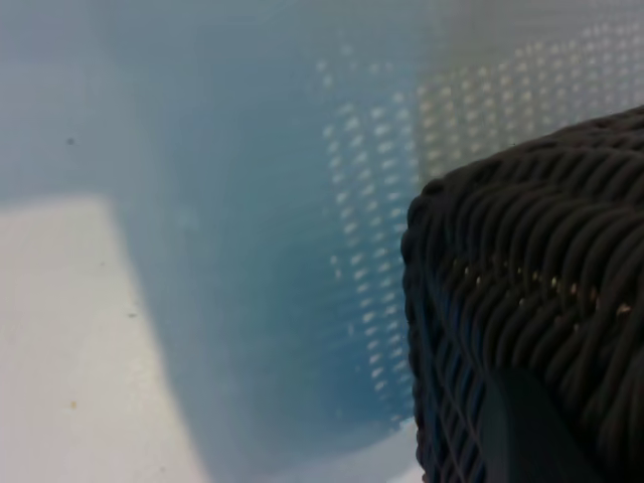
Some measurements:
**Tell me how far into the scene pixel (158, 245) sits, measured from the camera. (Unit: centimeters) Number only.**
16.8

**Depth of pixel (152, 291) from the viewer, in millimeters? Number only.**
172

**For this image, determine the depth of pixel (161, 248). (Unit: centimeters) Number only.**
16.9

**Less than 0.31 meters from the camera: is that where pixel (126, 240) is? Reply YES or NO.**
YES

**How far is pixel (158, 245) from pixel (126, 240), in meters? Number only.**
0.010

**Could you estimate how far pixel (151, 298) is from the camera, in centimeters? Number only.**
17.2

